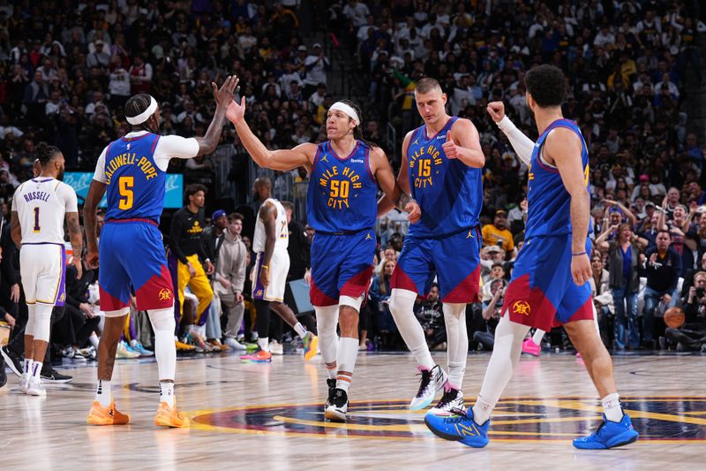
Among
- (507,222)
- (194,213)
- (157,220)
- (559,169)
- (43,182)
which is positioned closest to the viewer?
(559,169)

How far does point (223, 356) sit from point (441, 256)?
42.7ft

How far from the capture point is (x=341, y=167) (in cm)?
1359

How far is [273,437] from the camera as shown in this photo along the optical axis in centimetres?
1130

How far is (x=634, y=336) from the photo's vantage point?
27.1m

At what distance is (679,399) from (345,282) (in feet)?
9.30

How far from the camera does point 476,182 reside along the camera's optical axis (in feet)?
44.9

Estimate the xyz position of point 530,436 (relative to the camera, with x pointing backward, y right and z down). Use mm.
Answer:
(-11148, 963, 1085)

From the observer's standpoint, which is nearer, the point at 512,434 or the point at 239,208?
the point at 512,434

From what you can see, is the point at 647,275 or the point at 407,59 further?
the point at 407,59

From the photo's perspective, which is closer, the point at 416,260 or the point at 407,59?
the point at 416,260

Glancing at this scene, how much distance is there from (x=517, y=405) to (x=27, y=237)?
5.00m

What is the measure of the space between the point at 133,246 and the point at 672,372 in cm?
826

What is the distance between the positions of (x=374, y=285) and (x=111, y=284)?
55.5 ft

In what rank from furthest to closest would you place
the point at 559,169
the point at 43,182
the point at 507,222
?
the point at 507,222, the point at 43,182, the point at 559,169

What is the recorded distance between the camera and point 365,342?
2862 cm

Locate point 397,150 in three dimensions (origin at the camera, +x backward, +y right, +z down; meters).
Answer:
(-41.00, 0.89, -1.69)

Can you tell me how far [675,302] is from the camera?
86.4ft

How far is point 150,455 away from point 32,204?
23.2ft

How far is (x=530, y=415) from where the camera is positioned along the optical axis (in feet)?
42.7

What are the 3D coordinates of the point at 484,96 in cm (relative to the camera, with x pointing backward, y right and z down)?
(-4097, 261, -276)

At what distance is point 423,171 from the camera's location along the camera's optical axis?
13.5 metres

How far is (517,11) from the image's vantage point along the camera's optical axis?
44.8m
